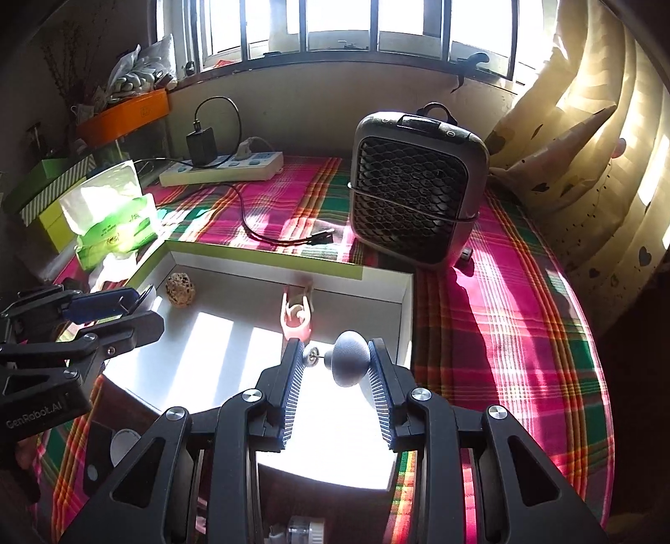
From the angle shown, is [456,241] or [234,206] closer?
[456,241]

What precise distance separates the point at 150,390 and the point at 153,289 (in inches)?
3.57

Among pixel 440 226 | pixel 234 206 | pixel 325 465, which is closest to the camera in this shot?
pixel 325 465

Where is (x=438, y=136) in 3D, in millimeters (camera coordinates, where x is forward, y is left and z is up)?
(158, -75, 99)

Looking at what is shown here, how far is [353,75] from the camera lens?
1.290 ft

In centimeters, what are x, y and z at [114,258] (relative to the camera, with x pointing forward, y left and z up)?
(23.5, 27.4, 2.0)

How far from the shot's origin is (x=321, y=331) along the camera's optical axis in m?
0.19

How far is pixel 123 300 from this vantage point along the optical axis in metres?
0.13

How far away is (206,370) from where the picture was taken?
0.538ft

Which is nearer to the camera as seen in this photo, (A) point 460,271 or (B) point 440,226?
(B) point 440,226

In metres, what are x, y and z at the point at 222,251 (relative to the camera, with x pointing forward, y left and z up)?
(0.215, 0.101, 0.019)

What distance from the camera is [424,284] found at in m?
0.23

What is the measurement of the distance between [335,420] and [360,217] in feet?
0.56

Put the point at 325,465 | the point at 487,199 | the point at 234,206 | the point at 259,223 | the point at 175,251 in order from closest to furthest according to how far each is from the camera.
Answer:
the point at 325,465
the point at 175,251
the point at 259,223
the point at 234,206
the point at 487,199

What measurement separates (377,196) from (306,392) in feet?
0.53

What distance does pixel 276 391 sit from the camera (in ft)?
0.26

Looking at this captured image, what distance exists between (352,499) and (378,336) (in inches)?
4.65

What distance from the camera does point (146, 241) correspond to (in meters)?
0.28

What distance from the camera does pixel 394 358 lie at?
173 millimetres

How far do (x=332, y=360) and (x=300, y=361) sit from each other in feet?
0.04

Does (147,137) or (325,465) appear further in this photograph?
(147,137)

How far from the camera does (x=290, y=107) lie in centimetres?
46.0

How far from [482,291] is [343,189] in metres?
0.24
